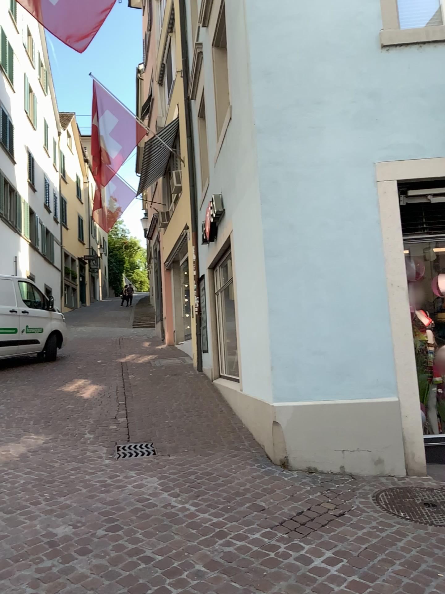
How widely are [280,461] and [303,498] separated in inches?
31.4

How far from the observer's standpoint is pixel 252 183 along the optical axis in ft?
14.7

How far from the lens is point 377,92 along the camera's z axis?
442 cm

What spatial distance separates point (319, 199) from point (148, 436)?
9.23ft

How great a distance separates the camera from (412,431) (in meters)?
4.10

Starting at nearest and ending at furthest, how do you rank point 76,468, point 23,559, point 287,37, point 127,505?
point 23,559
point 127,505
point 76,468
point 287,37

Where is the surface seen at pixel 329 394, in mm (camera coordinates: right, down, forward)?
(891, 835, 4164)

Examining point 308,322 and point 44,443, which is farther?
point 44,443

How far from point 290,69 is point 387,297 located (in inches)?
88.1

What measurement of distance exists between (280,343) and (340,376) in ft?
1.88

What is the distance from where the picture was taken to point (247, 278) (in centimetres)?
480

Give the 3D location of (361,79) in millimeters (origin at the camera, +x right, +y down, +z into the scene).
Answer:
(1243, -1944, 4441)

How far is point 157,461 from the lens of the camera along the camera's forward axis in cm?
417

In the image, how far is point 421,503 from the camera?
11.0 feet

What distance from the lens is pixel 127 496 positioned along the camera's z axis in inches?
135

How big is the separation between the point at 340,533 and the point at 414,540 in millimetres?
409

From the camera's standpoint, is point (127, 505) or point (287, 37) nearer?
point (127, 505)

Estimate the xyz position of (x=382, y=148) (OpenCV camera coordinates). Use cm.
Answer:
(141, -130, 437)

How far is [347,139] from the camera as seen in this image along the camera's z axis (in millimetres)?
4391

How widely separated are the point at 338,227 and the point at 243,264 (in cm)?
104

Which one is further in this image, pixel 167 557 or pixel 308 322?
pixel 308 322

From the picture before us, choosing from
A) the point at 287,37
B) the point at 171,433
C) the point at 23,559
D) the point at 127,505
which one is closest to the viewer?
the point at 23,559

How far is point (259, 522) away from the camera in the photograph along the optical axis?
119 inches
